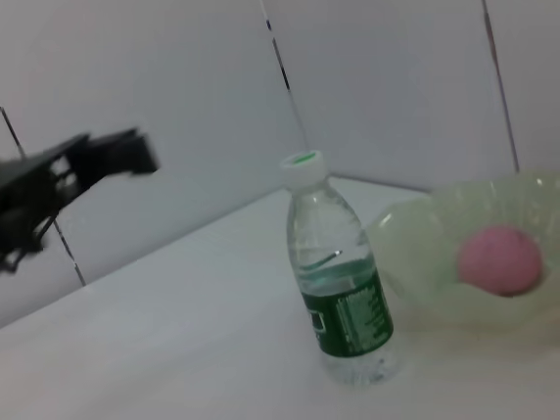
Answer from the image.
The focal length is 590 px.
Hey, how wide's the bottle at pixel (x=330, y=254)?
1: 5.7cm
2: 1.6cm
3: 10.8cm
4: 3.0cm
1

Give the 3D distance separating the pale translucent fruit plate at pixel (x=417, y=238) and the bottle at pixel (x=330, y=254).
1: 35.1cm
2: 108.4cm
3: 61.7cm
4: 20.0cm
4

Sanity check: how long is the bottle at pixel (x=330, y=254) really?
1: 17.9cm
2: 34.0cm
1

